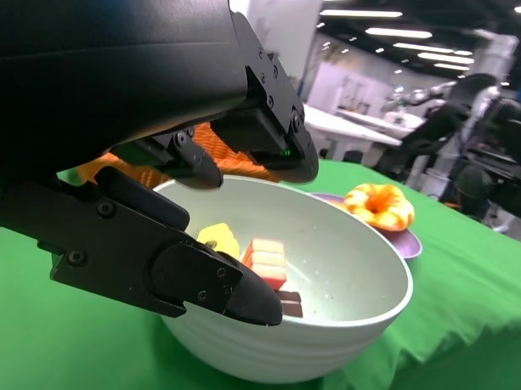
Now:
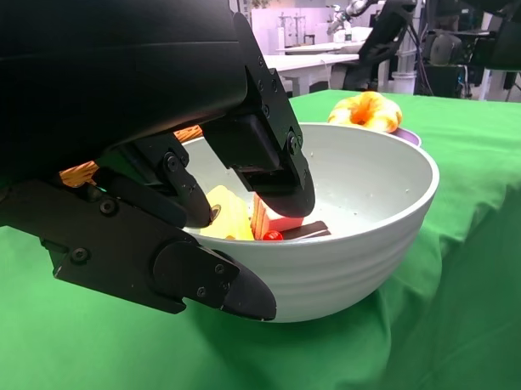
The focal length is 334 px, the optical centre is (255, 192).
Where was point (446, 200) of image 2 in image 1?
[422, 316]
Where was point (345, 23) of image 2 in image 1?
[400, 108]
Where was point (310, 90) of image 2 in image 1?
[344, 157]
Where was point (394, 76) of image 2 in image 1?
[429, 172]
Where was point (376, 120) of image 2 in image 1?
[388, 214]
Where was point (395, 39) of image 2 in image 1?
[441, 139]
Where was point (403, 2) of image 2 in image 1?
[458, 110]
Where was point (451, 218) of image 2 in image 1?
[420, 336]
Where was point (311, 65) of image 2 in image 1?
[353, 135]
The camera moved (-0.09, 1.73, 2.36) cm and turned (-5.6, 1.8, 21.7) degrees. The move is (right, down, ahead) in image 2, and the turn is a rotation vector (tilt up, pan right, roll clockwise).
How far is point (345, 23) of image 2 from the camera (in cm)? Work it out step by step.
In image 1: (400, 108)
Lens distortion: small
Corrected for the turn = (400, 108) rotated by (5.6, -1.8, -21.7) degrees = (345, 27)
Parallax in y = 27 − 23 = 4 px, too small to triangulate
Estimated depth ≈ 256.3 cm
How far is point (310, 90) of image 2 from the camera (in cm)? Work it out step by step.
In image 1: (344, 157)
Lens distortion: small
Corrected for the turn = (344, 157) rotated by (5.6, -1.8, -21.7) degrees = (309, 96)
Parallax in y = 96 − 90 = 6 px, too small to triangulate
Estimated depth ≈ 148.7 cm
